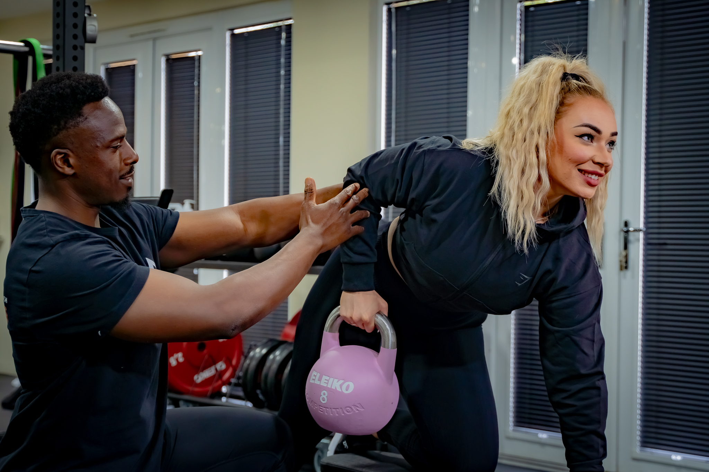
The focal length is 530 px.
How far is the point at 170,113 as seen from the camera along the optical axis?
14.3 ft

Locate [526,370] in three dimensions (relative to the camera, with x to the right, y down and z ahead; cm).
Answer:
(103, 81, 315)

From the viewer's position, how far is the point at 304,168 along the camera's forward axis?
3.57m

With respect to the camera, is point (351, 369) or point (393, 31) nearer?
point (351, 369)

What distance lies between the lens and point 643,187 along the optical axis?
2.86m

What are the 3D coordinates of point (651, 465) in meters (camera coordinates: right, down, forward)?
(1.60, 1.23, 2.83)

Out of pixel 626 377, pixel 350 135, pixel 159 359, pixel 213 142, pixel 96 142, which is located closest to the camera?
pixel 96 142

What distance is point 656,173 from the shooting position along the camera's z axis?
2857 millimetres

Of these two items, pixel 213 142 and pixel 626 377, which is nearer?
pixel 626 377

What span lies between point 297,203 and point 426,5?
224 centimetres

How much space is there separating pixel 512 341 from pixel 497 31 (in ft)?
6.07

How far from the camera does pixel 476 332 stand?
1.87 m

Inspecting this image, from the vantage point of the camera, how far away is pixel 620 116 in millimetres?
2891

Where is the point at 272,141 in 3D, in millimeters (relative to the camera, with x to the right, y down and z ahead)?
(-614, -709, 3965)

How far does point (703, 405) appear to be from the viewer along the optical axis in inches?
109

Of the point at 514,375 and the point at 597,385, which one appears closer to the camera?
the point at 597,385

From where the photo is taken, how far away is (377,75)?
3447 mm

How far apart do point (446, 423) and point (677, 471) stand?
1.85 meters

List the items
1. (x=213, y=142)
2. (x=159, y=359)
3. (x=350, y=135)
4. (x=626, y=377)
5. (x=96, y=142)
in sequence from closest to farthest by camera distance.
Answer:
(x=96, y=142) → (x=159, y=359) → (x=626, y=377) → (x=350, y=135) → (x=213, y=142)

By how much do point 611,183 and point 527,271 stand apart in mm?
1759

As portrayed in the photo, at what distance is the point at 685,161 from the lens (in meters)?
2.81

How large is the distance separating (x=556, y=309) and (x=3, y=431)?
10.7ft

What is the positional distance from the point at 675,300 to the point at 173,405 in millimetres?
3100
